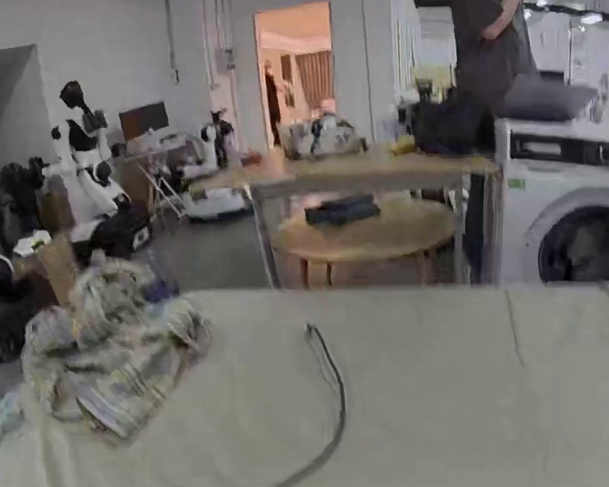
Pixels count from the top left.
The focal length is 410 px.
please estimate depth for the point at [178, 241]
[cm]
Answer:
350.0
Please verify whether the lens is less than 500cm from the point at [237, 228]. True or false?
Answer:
True
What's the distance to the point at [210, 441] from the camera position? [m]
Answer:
0.489
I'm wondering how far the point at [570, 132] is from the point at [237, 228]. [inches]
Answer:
113.9
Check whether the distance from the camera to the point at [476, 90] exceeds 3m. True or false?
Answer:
False
